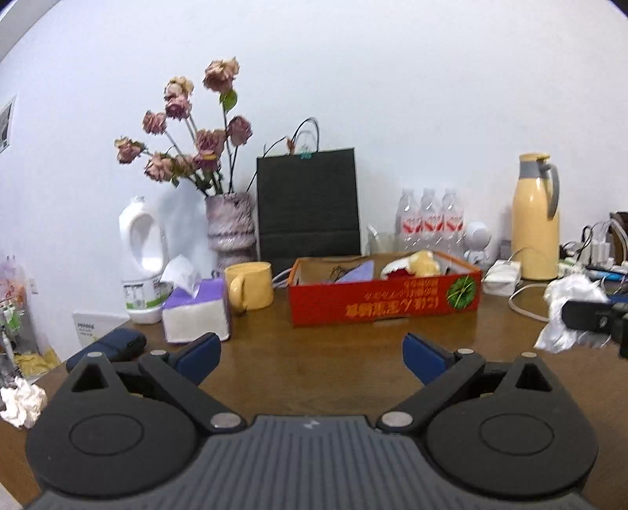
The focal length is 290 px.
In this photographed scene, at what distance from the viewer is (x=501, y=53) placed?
0.62 metres

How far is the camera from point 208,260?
2.843 feet

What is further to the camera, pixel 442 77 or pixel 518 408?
pixel 442 77

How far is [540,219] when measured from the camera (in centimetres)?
53.1

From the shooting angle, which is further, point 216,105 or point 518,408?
point 216,105

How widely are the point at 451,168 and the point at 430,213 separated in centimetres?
15.9

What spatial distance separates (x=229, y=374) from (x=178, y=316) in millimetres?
129

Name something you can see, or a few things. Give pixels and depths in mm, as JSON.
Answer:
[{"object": "navy case", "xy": [107, 345], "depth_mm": 325}, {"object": "purple cloth", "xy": [357, 271], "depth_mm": 509}, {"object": "yellow plush toy", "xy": [423, 262], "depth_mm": 560}]

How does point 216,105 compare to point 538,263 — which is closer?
point 538,263

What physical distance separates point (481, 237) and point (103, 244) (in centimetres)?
126.9

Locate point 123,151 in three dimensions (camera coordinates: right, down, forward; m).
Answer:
(-0.484, -0.285, 0.592)

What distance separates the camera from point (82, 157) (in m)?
0.85

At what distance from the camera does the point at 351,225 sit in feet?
2.25

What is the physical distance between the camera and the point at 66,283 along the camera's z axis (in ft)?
3.18

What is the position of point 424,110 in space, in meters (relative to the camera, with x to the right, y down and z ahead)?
(0.317, -0.435, 0.710)

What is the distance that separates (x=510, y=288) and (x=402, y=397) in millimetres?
389

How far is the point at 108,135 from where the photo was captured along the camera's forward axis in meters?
0.82

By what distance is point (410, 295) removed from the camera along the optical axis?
1.447 ft
